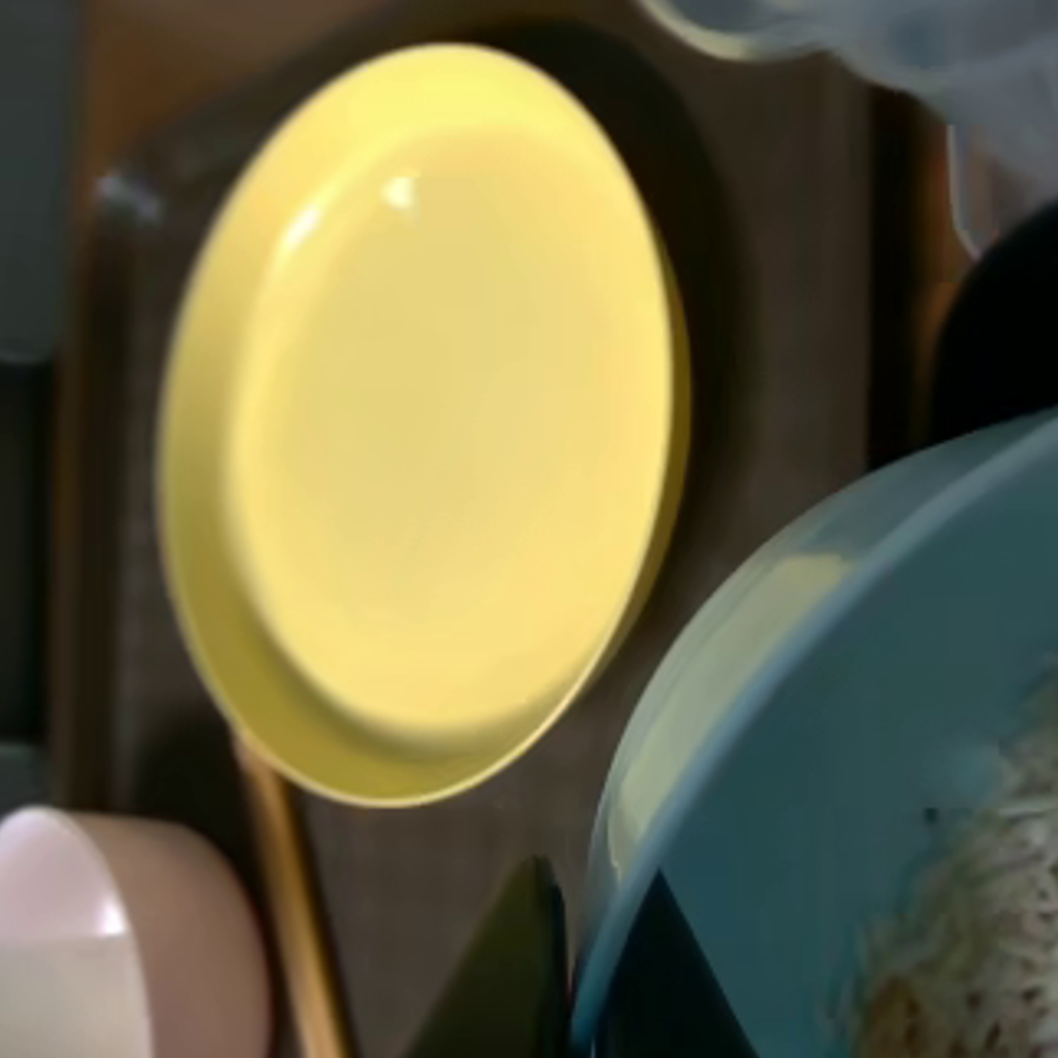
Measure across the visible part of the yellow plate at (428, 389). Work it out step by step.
Actual size ≈ 17.9 cm
Edges: (422, 47), (422, 800)
Apparent size = 800 - 47 = 753 px
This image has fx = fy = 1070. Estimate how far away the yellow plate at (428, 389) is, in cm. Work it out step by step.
Depth = focal length * actual size / apparent size = 1070 * 17.9 / 753 = 25.4 cm
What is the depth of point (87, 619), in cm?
39.4
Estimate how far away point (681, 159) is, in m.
0.231
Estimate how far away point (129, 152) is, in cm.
36.5
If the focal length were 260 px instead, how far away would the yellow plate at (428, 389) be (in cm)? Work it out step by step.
Depth = focal length * actual size / apparent size = 260 * 17.9 / 753 = 6.2 cm
